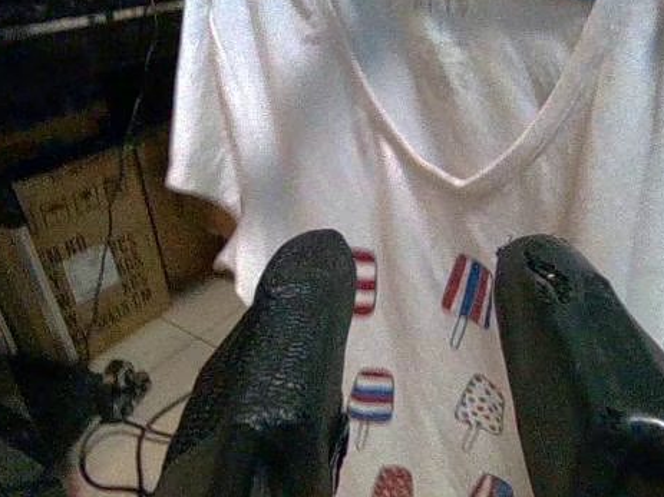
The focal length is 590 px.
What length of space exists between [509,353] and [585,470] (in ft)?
0.080

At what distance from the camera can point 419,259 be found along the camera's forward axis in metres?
0.361

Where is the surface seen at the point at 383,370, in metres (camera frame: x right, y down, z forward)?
(0.039, 0.089, 0.430)

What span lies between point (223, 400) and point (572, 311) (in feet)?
0.140

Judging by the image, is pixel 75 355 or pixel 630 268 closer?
pixel 630 268

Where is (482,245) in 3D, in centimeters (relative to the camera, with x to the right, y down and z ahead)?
(8.3, -0.2, 31.5)

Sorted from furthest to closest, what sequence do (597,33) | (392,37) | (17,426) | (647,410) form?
(17,426)
(392,37)
(597,33)
(647,410)

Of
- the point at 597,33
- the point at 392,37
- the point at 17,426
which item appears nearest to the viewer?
the point at 597,33

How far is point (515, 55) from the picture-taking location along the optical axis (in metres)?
0.271

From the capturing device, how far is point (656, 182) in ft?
0.786

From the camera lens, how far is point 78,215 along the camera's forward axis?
3.743 ft

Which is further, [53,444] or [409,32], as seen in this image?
[53,444]

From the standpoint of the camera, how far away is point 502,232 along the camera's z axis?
30.4cm

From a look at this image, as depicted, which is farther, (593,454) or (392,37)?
(392,37)

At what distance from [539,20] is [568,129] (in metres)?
0.052

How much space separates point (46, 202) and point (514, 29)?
100.8cm

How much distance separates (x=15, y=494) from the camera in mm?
877

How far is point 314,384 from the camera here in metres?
0.066

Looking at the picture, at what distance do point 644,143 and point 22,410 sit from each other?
91.3 cm

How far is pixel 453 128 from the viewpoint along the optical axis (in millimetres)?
313

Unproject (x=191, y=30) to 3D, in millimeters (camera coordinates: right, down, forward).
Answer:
(-96, -150, 405)

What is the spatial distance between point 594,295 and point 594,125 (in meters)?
0.197

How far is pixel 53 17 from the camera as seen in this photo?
0.709 m
